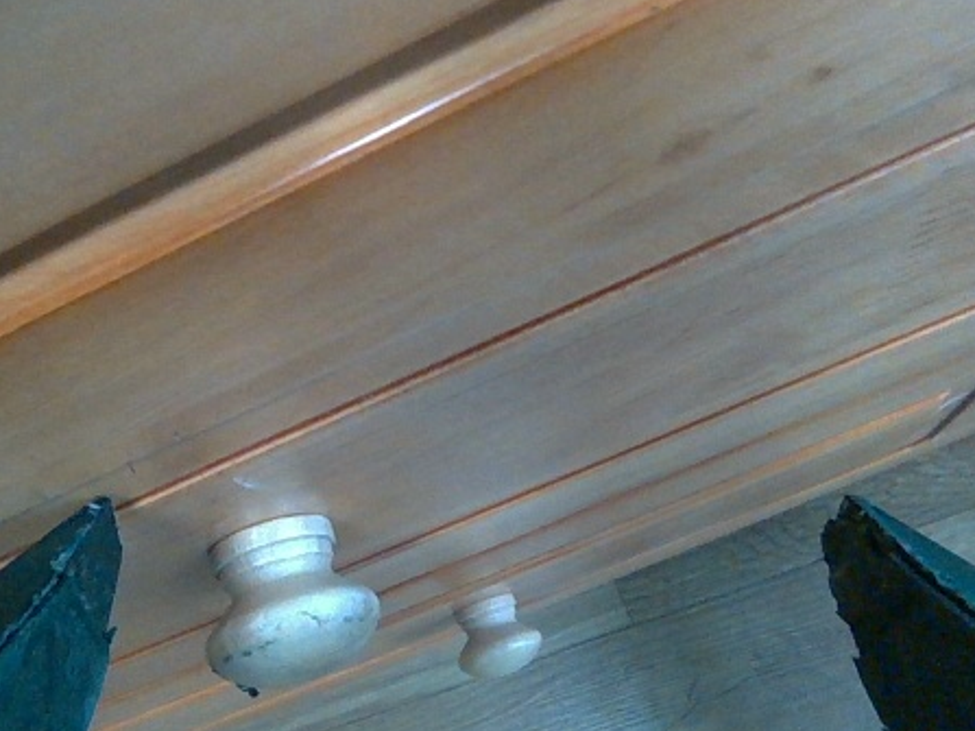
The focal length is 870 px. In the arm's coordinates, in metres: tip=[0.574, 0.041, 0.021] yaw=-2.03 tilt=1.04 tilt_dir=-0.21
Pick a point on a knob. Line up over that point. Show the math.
Knob: pixel (286, 596)
Where the gripper would land: (689, 694)
Offset right in the image ≈ -0.026 m
Offset up in the image ≈ -0.007 m, after correcting for the viewing angle (in raw pixels, the point is above the landing spot)
Image right, in the arm's axes = (cos(yaw), sin(yaw)) = (cos(-2.03), sin(-2.03)) = (-0.443, -0.896)
Image up, in the arm's axes = (-sin(yaw), cos(yaw)) = (0.896, -0.443)
Move = offset right × image right + offset up × image up = -0.026 × (-0.443, -0.896) + (-0.007) × (0.896, -0.443) = (0.005, 0.026) m
New position = tip + move = (0.574, 0.041) + (0.005, 0.026) = (0.579, 0.067) m
Distance to move = √(0.005² + 0.026²) = 0.026 m
Lined up before moving (within 0.02 m)? 0.026 ≥ 0.02, so no
